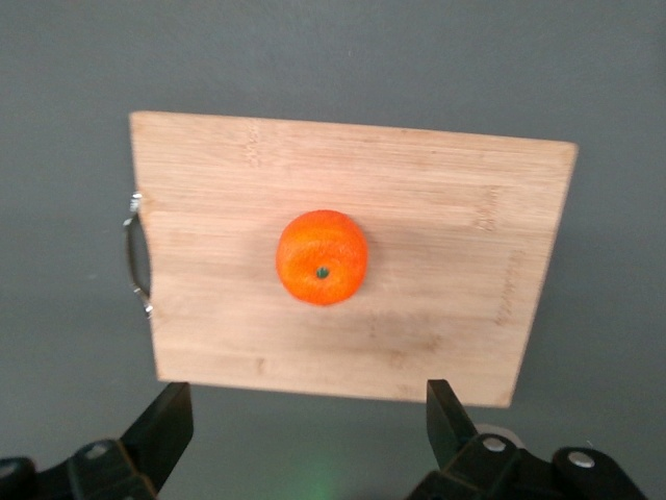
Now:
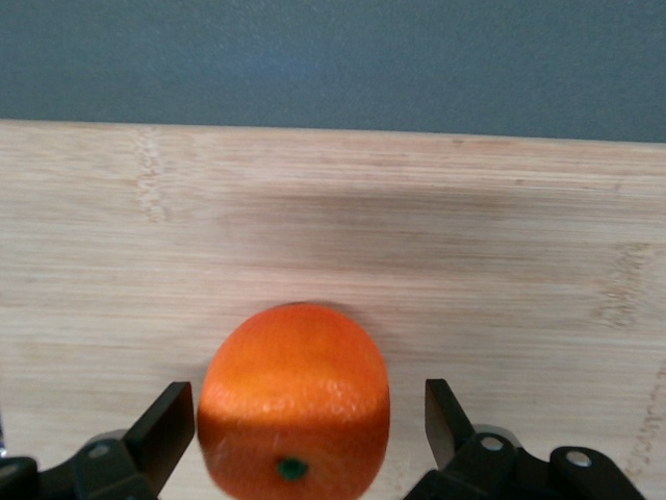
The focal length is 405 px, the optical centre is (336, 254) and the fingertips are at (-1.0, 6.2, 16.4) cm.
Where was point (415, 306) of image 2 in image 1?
[383, 216]
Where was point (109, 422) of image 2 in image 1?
[213, 282]
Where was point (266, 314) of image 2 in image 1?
[307, 213]
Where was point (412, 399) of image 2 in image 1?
[381, 271]
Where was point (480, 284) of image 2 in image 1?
[416, 205]
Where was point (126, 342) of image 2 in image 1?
[229, 233]
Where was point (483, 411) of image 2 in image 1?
[419, 279]
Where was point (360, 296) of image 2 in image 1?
[355, 210]
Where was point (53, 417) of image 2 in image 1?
[181, 278]
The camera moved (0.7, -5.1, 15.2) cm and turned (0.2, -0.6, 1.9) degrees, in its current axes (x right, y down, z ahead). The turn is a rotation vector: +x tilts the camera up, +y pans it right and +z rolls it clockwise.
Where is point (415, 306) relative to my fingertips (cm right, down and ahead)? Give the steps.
Same point in image 1: (383, 216)
Lens distortion: small
With the camera's turn undone = (383, 216) rotated by (-0.2, 0.6, -1.9) degrees = (386, 216)
Shift in y = 216 - 306 = -90 px
Pixels from centre = 216 - 254 = -38 px
Depth = (focal length * move down - pixels from centre * move ahead) / shift = (405 * (-5.1) - (-38) * 15.2) / (-90) = (-2065.5 - (-577.6)) / (-90) = -1487.9 / (-90) = 16.5 cm
Right of the camera = (x - centre x) * depth / focal length = (415 - 336) * 16.5 / 405 = 3.2 cm
Down from the camera = (y - centre y) * depth / focal length = (306 - 254) * 16.5 / 405 = 2.1 cm
Offset = (right, down, depth) - fingertips = (3.2, 2.1, 16.5) - (-1.0, 6.2, 16.4) = (4.2, -4.1, 0.1) cm
Is that point where the fingertips would close? no
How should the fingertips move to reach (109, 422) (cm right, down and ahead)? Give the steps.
Same point in image 1: (213, 282)
Lens distortion: small
With the camera's turn undone = (213, 282) rotated by (-0.2, 0.6, -1.9) degrees = (219, 287)
Shift in y = 287 - 422 = -135 px
Pixels from centre = 287 - 254 = 33 px
Depth = (focal length * move down - pixels from centre * move ahead) / shift = (405 * (-5.1) - 33 * 15.2) / (-135) = (-2065.5 - 501.6) / (-135) = -2567.1 / (-135) = 19.0 cm
Right of the camera: about -10.8 cm
Down from the camera: about 8.0 cm
Offset = (right, down, depth) - fingertips = (-10.8, 8.0, 19.0) - (-1.0, 6.2, 16.4) = (-9.8, 1.8, 2.6) cm
Is that point where the fingertips would close? no
